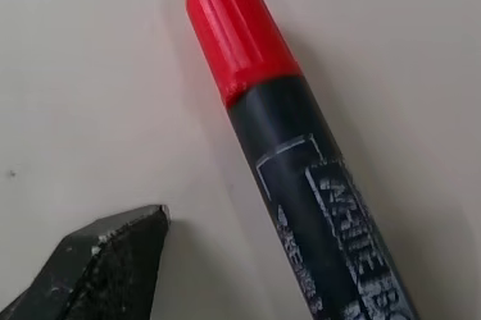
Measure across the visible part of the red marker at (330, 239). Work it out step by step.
Actual span ≈ 1.6 cm
Endpoints: (289, 259), (373, 220)
Apparent span = √((373 - 289)² + (259 - 220)²) = 93 px
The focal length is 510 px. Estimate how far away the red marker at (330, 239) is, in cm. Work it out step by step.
Distance from the camera = focal length · actual span / apparent span = 510 · 1.6 / 93 = 8.8 cm
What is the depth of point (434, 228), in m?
0.108
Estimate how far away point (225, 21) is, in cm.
10.2
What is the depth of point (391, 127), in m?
0.115
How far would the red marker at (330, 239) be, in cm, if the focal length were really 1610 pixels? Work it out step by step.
Distance from the camera = focal length · actual span / apparent span = 1610 · 1.6 / 93 = 27.7 cm
